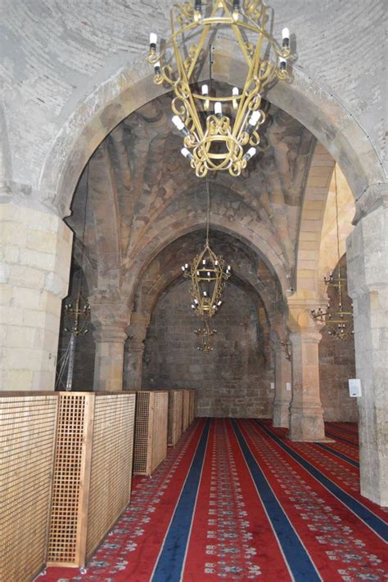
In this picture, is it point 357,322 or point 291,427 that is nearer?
point 357,322

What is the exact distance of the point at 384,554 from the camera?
11.0 feet

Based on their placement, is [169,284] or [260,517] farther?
[169,284]

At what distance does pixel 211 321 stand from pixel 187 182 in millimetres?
8638

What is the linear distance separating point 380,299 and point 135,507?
3382 millimetres

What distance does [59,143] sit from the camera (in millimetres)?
5035

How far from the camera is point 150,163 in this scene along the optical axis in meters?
9.60

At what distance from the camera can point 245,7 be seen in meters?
4.12

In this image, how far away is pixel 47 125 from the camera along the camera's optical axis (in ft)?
16.4

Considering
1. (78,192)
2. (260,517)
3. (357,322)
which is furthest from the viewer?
(78,192)

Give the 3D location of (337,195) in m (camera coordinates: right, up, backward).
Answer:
(3.15, 2.09, -9.83)

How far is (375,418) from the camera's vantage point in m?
4.75

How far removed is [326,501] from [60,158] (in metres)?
4.79

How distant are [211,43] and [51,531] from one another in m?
5.53

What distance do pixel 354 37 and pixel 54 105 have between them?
363cm

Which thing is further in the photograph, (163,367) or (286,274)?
(163,367)

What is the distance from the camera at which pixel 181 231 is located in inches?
449

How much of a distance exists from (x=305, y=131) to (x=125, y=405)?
6466 mm

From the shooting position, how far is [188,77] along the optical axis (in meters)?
4.16

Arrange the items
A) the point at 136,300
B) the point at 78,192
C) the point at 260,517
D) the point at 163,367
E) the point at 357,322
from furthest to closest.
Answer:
1. the point at 163,367
2. the point at 136,300
3. the point at 78,192
4. the point at 357,322
5. the point at 260,517

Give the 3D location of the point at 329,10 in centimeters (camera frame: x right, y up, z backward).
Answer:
(164, 341, -544)

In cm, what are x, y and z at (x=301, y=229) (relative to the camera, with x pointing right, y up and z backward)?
(234, 134, -975)

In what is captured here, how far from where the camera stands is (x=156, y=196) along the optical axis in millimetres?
10344
